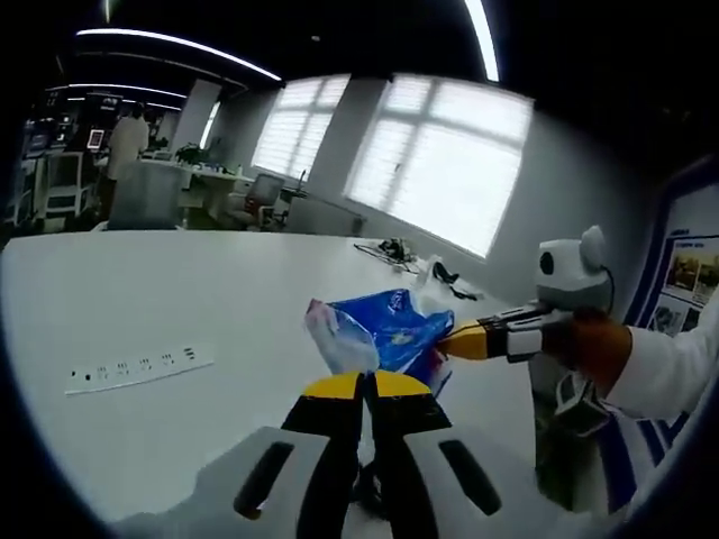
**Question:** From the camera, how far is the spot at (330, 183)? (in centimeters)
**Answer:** 278.1 cm

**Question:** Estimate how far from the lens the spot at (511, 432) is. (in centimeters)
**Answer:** 33.4 cm

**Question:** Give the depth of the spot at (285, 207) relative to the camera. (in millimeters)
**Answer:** 2690 mm

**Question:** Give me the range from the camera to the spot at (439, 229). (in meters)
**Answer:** 2.184 m

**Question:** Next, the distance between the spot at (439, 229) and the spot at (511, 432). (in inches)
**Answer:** 79.6 in

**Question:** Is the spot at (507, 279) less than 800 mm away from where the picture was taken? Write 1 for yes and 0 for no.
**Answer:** 0

